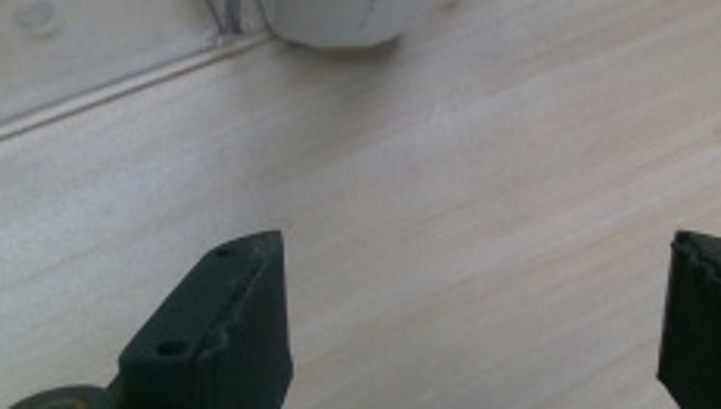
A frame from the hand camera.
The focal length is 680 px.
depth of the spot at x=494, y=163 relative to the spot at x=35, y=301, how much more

2.7 centimetres.

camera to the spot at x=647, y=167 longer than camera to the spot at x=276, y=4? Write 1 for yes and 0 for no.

1

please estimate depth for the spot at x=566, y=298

18.2 centimetres.

